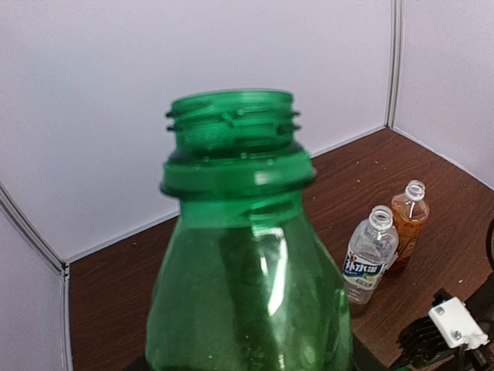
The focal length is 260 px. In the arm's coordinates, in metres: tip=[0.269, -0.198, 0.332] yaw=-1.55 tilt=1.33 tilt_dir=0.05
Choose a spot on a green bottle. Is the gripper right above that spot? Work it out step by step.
Green bottle: pixel (249, 297)
Where the gripper would land: (256, 328)
Offset right in the picture ≈ 0.005 m, ignoring height (the point only appears left of the landing spot because of the viewpoint)
Offset up in the picture ≈ -0.013 m, ignoring height (the point only appears above the landing spot because of the viewpoint)
Picture right, in the arm's axes = (cos(yaw), sin(yaw)) = (cos(-1.55), sin(-1.55)) = (0.021, -1.000)
Picture up, in the arm's axes = (-sin(yaw), cos(yaw)) = (1.000, 0.021)
Move = offset right × picture right + offset up × picture up = 0.005 × (0.021, -1.000) + (-0.013) × (1.000, 0.021) = (-0.013, -0.005) m
Goal = tip + move = (0.269, -0.198) + (-0.013, -0.005) = (0.256, -0.203) m
Distance to move = √((-0.013)² + (-0.005)²) = 0.014 m
Lined up (within 0.02 m)? 0.014 < 0.02, so yes
